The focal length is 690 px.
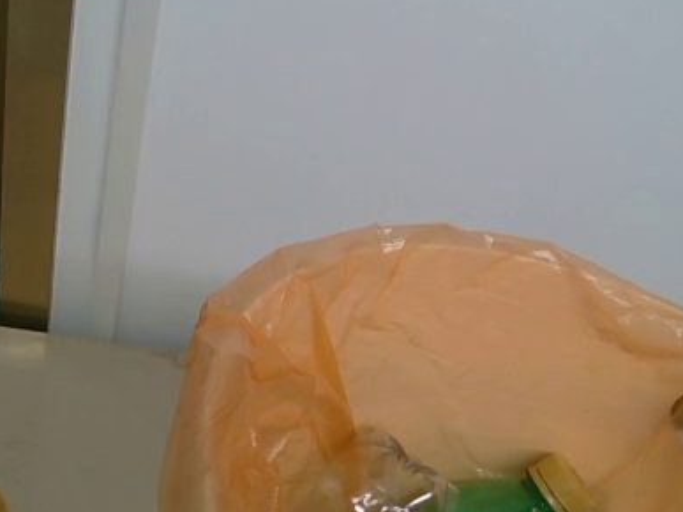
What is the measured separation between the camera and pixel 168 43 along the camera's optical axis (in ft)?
1.813

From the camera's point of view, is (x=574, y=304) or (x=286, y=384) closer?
(x=286, y=384)

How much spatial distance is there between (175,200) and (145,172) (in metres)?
0.036

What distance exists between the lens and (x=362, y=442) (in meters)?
0.331

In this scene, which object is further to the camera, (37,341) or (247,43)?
(37,341)

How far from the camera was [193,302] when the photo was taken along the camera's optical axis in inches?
26.46

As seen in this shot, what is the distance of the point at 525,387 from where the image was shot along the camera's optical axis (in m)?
0.336

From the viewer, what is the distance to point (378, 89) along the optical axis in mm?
586

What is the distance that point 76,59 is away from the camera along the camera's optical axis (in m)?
0.548

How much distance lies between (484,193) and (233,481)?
0.523 meters

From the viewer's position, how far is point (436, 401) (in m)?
0.338

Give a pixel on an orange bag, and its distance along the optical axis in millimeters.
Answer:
(473, 316), 319 millimeters

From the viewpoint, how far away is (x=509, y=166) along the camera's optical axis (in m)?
0.631

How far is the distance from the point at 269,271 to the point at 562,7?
17.53 inches

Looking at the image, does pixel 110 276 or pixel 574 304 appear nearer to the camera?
pixel 574 304

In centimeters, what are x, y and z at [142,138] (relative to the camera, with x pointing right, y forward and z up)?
(-17.0, 58.8, 10.0)

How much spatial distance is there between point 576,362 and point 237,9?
0.383m

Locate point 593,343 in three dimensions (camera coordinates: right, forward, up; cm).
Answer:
(11.7, 31.9, -4.1)
